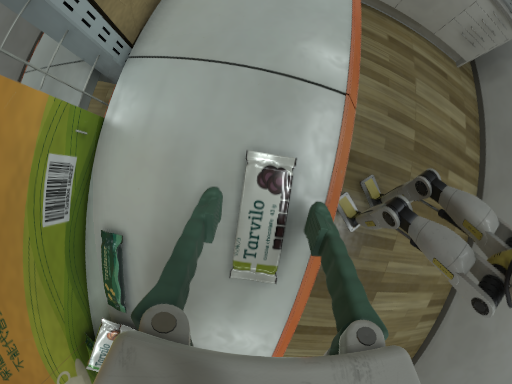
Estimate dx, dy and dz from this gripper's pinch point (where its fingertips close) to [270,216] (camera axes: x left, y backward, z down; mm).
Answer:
(-6, -19, 6)

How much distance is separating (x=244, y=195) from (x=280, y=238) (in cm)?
5.4

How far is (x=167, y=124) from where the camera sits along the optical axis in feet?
0.650

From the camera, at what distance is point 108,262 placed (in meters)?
0.190

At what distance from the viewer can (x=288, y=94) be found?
0.652 feet

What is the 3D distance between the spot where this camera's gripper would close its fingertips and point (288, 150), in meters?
0.069

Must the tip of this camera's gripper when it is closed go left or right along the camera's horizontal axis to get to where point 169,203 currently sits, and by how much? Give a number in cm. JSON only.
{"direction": "left", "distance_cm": 9.7}

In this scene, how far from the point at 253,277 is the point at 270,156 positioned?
12.3 centimetres

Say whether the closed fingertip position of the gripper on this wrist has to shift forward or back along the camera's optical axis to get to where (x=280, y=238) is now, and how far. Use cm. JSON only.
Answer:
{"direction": "forward", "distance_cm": 2.1}

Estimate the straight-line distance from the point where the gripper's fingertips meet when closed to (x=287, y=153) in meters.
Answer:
0.066

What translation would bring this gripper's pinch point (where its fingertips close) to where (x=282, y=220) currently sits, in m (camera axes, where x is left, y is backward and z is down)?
(-0.018, -0.020, 0.010)

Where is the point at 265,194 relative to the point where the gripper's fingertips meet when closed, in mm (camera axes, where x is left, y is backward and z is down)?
(-1, -18, -15)

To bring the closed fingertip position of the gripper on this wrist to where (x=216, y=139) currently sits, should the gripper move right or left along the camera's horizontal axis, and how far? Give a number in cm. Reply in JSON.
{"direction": "left", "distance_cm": 4.7}

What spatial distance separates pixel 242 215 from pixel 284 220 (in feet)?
0.132

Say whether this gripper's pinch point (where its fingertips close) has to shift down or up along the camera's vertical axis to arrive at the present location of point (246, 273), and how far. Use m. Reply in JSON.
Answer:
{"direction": "down", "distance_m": 0.066}

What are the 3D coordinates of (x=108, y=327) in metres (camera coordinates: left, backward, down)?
(0.193, -0.183, 0.178)

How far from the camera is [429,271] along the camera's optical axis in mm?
1176

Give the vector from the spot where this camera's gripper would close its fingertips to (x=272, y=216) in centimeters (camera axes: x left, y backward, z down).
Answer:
(-0.8, -1.9, 0.6)

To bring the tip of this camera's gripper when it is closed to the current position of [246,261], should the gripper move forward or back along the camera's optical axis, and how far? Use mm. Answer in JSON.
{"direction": "forward", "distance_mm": 21}

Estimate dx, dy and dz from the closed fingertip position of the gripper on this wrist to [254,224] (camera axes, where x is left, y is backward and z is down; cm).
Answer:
(0.9, -2.0, 1.3)
